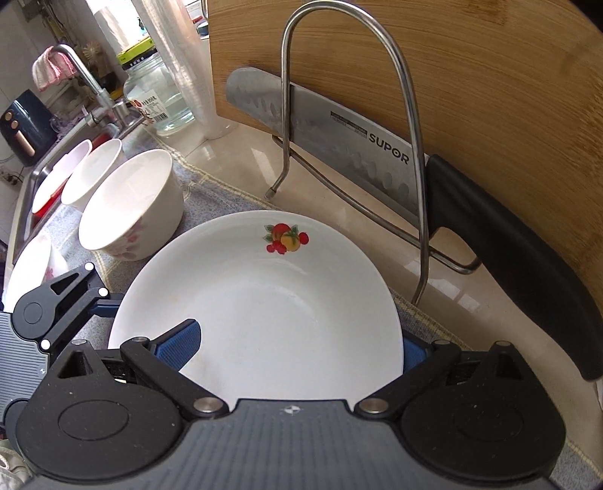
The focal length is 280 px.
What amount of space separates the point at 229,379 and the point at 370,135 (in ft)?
0.51

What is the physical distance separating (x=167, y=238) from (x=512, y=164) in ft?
0.79

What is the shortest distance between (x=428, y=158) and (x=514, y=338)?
0.403 ft

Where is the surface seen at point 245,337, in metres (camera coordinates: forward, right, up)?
(0.169, -0.029, -0.049)

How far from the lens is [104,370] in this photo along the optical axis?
63 millimetres

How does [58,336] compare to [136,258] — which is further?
[136,258]

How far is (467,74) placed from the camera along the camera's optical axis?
0.246ft

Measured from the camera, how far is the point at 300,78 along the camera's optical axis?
0.438 ft

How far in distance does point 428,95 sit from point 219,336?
0.18 meters

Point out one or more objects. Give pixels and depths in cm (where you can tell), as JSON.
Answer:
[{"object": "plate", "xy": [271, 302], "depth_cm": 17.6}, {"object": "wire rack", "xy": [407, 113]}, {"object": "knife", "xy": [339, 143], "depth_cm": 13.7}, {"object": "upright wooden cutting board", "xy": [490, 94], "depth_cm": 7.3}, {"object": "sink", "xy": [34, 177]}, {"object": "glass jar", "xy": [158, 94]}]

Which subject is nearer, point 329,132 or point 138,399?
point 138,399

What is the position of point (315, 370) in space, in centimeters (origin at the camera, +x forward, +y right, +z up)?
(13.8, 1.2, -5.8)

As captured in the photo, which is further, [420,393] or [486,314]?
[486,314]

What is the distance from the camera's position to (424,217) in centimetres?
11.3

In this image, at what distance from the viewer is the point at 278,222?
174mm

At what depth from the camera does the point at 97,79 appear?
653mm

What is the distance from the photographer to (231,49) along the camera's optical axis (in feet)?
0.53

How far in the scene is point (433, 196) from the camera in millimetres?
104
